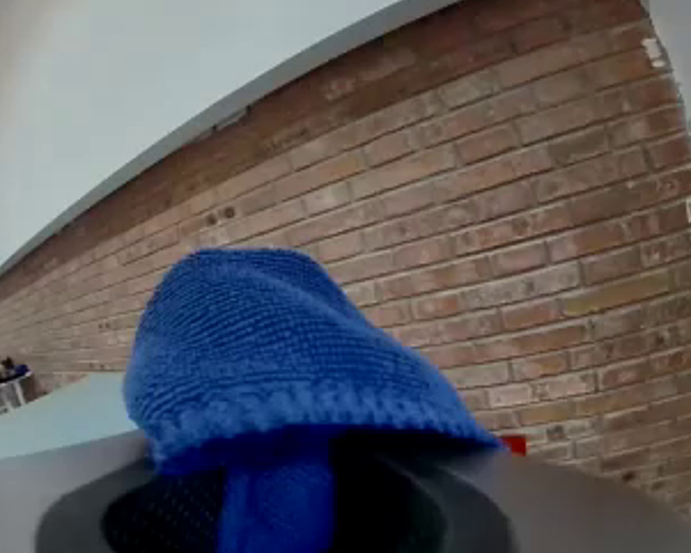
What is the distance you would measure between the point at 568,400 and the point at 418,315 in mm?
400

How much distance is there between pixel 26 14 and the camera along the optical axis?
872 millimetres

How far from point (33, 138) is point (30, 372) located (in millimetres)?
1696

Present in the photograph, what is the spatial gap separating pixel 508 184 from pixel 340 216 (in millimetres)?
374

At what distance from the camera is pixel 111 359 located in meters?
1.290

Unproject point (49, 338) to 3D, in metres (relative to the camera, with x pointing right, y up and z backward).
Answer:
(-1.622, -0.395, -1.505)

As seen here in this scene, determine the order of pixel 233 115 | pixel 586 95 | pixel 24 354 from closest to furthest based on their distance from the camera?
pixel 586 95
pixel 233 115
pixel 24 354

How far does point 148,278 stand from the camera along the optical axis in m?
1.091

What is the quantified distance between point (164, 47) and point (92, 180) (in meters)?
0.496

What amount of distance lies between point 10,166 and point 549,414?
218.9cm

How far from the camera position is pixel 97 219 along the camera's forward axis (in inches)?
44.43

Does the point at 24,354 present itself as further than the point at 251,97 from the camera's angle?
Yes

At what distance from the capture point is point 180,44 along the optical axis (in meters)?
0.683

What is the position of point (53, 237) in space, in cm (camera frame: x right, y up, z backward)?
(-137.3, 15.9, -128.3)

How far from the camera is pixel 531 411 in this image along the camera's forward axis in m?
0.771

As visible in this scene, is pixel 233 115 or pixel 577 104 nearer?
pixel 577 104

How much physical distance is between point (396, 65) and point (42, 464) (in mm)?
831

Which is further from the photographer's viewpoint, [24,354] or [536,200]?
[24,354]

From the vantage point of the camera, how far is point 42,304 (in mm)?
1464

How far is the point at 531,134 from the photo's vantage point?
2.118 feet

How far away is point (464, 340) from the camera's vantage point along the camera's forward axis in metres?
0.788

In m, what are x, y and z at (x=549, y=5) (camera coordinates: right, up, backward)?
(0.446, 0.532, -0.558)

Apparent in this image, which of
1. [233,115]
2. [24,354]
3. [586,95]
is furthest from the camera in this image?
[24,354]
